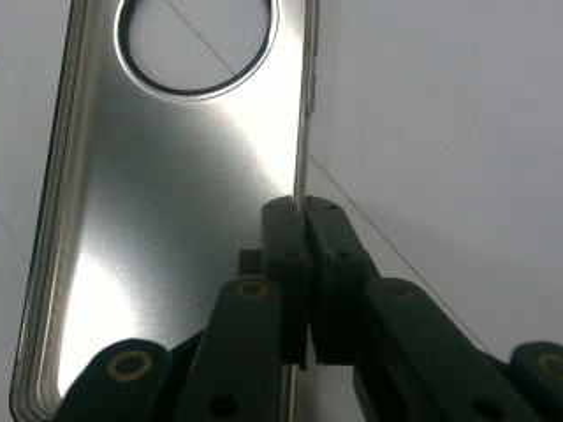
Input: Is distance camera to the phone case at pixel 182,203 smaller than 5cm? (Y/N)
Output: N
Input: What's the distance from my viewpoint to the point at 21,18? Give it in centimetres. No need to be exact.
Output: about 14cm
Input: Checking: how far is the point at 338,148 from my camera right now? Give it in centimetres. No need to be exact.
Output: about 12cm
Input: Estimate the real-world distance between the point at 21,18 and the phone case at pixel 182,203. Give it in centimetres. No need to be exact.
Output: about 10cm
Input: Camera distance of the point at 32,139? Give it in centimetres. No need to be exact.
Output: about 13cm
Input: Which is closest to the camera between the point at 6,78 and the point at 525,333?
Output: the point at 525,333
